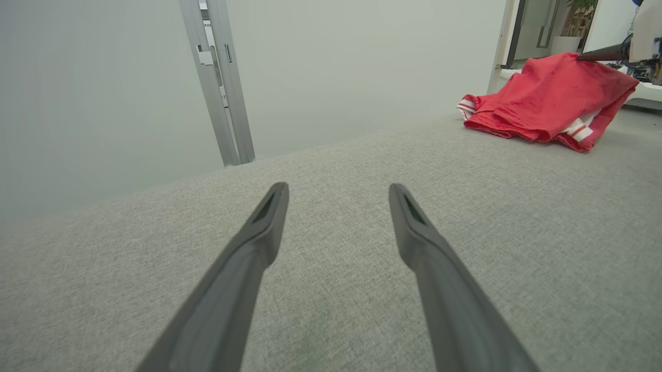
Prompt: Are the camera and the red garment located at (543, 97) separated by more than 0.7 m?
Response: no

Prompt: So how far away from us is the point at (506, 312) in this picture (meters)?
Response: about 0.130 m

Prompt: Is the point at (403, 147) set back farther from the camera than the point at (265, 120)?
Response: no

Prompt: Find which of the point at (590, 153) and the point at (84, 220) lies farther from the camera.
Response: the point at (590, 153)

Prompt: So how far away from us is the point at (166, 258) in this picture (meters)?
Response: about 0.172 m

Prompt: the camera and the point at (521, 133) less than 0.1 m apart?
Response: no

